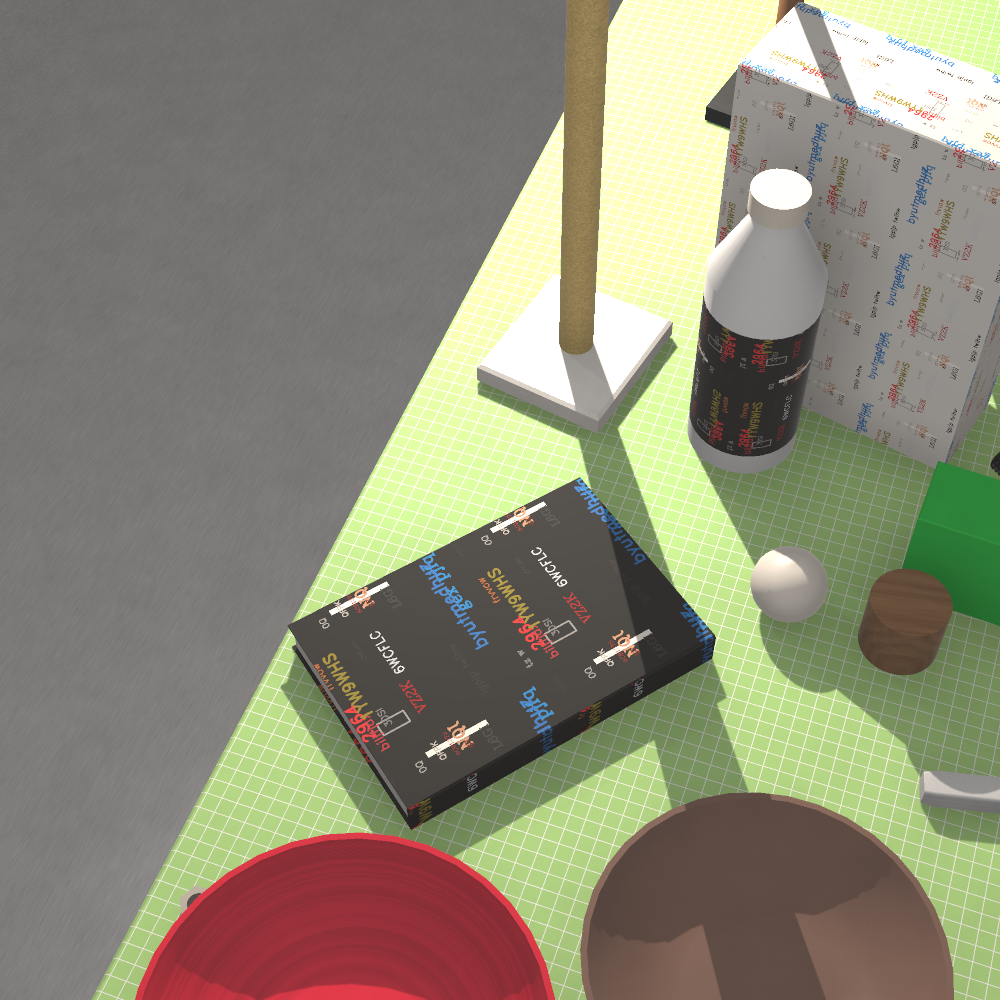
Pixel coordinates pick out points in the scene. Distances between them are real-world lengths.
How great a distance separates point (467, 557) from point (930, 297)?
27.5cm

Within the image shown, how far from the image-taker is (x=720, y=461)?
89.5cm

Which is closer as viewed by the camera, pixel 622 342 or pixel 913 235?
pixel 913 235

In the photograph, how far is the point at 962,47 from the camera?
1138mm

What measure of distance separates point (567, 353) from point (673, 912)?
348mm

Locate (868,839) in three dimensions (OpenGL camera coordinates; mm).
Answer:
(168, -155, -722)

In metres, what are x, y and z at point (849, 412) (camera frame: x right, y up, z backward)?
(0.200, 0.050, -0.907)

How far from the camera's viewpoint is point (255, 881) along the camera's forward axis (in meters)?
0.71

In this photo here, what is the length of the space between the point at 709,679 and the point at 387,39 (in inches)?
68.13

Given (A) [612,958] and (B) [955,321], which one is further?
(B) [955,321]

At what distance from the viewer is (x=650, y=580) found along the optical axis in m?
0.83

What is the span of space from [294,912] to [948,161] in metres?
0.47

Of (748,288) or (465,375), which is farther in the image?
(465,375)

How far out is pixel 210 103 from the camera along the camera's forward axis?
88.64 inches

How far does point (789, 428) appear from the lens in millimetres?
880

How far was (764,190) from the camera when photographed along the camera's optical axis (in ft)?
2.54

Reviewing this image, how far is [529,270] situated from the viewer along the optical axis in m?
1.00

